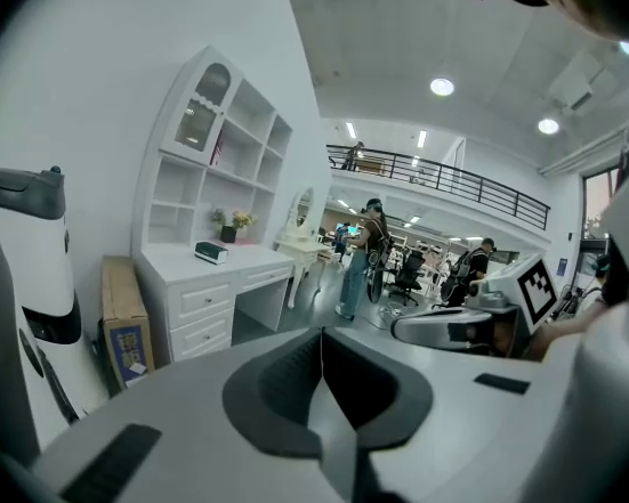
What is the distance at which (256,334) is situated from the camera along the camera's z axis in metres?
1.45

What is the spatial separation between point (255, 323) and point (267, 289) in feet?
1.31

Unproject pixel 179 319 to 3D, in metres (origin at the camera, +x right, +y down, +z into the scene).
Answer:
(-0.584, 0.297, 0.614)

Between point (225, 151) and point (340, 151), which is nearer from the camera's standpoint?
point (225, 151)

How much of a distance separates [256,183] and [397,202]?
4.53 meters

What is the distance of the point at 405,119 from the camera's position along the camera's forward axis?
12.146 ft

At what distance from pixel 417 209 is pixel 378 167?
1.75 m

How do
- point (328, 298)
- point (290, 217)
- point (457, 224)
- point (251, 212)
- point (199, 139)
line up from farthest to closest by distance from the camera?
point (457, 224)
point (328, 298)
point (290, 217)
point (251, 212)
point (199, 139)

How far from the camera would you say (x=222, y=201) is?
130.1 centimetres

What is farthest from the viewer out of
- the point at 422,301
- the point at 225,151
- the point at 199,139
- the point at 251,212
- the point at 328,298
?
the point at 422,301

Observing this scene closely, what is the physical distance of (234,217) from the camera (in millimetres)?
1225

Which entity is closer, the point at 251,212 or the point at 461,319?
the point at 461,319

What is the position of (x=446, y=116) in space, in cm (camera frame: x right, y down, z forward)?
(352.6, -363.8, 315.0)

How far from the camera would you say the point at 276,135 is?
142.9 cm

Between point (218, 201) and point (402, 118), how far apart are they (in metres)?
5.23

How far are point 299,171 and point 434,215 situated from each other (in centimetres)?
458.6

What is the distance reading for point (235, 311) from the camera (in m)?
1.65

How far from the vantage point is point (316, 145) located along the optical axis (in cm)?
228.8

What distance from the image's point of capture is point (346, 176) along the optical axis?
4.71m

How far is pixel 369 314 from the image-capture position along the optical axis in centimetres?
254.4

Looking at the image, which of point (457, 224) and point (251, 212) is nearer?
point (251, 212)

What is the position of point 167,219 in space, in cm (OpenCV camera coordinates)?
(-97.5, -20.7, 93.7)

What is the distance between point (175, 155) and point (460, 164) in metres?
6.30
